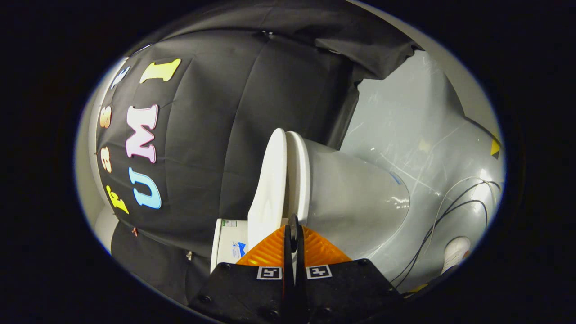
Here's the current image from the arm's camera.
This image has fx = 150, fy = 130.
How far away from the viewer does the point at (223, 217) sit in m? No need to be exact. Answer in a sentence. From the lens, the point at (223, 217) is about 0.82 meters away.
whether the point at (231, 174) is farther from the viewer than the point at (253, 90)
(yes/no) Yes
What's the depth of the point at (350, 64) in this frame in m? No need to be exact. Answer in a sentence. The camera sees the point at (350, 64) at a depth of 0.61 meters.
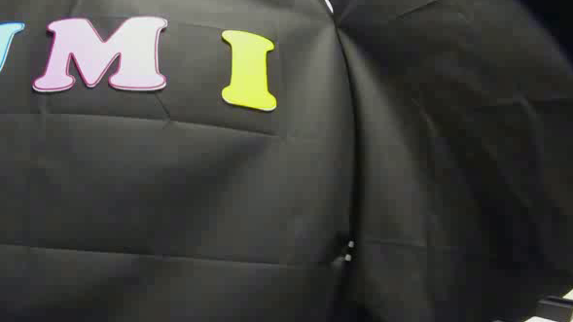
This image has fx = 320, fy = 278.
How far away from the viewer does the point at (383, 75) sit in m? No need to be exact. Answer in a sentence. From the lens, the point at (383, 75) is about 1.01 meters away.
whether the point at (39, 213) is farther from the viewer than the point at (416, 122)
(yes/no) No
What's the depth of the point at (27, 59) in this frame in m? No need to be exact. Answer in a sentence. The camera sees the point at (27, 59) at a depth of 0.65 meters.
